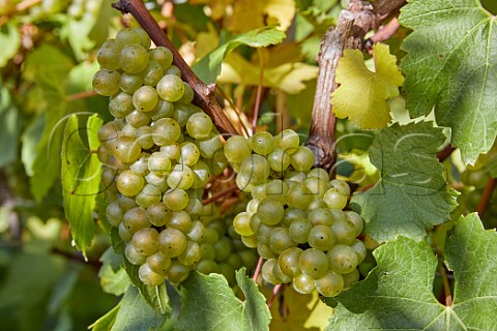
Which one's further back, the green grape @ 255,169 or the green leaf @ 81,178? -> green leaf
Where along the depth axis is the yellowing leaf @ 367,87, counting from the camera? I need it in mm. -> 532
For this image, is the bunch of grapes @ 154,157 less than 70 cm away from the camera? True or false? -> true
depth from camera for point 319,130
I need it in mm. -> 538
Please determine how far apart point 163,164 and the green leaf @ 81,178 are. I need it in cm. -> 9.7
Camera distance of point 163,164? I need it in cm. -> 49.8
